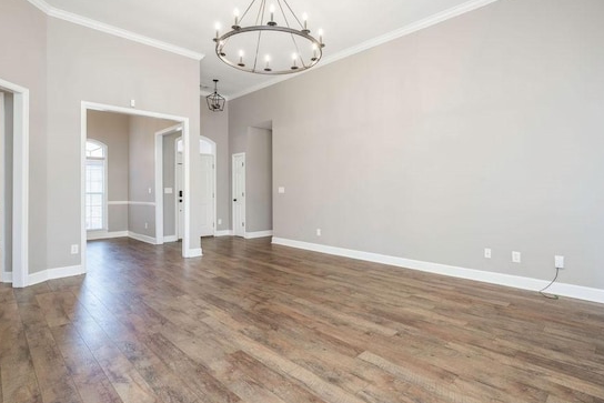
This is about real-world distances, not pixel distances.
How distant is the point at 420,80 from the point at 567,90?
5.76 feet

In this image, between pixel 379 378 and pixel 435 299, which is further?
pixel 435 299

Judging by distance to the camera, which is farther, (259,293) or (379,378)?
(259,293)

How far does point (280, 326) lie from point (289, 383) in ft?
2.75

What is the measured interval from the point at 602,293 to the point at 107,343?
183 inches

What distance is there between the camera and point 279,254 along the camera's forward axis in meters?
5.95

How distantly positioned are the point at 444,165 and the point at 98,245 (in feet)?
22.6

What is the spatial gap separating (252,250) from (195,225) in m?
1.23

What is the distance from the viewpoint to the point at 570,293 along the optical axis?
3509 mm

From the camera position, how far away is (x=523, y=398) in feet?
6.11

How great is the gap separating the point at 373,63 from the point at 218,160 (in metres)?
4.63

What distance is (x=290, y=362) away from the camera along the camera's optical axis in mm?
2255

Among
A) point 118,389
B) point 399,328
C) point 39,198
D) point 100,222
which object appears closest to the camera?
point 118,389

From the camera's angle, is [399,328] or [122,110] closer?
[399,328]

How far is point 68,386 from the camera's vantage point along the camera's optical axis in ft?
6.52

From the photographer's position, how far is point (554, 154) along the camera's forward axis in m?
3.58

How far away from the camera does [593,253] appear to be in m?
3.38

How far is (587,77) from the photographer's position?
132 inches

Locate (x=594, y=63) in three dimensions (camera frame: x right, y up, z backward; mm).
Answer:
(3034, 1429, -3322)

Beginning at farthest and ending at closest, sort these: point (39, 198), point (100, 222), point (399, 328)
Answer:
1. point (100, 222)
2. point (39, 198)
3. point (399, 328)

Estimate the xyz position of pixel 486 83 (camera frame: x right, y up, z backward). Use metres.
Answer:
(2.32, 1.48, -4.03)

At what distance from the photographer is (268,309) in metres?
3.25

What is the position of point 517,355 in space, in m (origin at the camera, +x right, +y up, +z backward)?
(1.54, -1.10, -2.33)
